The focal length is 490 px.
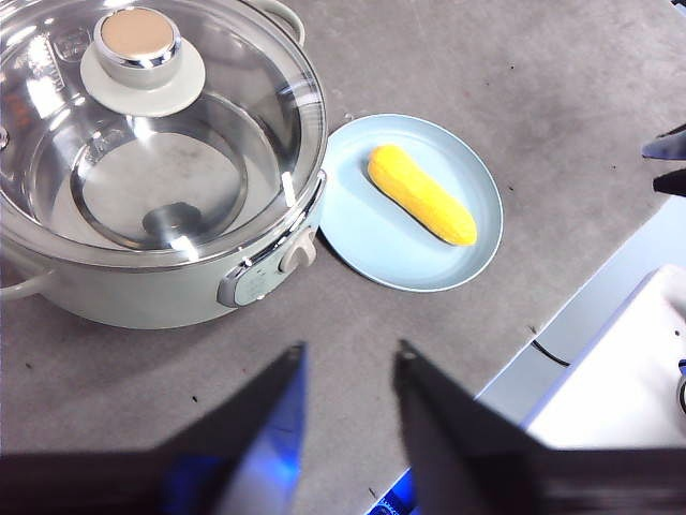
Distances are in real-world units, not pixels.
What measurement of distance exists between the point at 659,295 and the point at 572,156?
0.726 feet

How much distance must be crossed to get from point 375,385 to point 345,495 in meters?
0.088

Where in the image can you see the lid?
(161, 129)

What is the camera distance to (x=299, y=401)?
11.6cm

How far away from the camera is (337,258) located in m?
0.459

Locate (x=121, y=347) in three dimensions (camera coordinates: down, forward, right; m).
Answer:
(0.071, 0.387, -0.182)

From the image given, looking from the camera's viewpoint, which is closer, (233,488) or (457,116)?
(233,488)

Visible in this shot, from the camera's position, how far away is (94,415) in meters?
0.365

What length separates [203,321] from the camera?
37.2 centimetres

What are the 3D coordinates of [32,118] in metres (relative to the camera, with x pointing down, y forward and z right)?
(-0.096, 0.337, -0.220)

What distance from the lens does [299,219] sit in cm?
33.5

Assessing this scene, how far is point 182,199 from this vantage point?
39.4cm

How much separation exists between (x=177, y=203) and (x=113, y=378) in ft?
0.474

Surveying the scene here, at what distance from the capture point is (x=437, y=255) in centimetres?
47.9

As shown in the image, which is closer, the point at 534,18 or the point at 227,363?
the point at 227,363

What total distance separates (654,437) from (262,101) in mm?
507

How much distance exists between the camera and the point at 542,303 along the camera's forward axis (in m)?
0.490

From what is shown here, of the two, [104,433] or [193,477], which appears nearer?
[193,477]
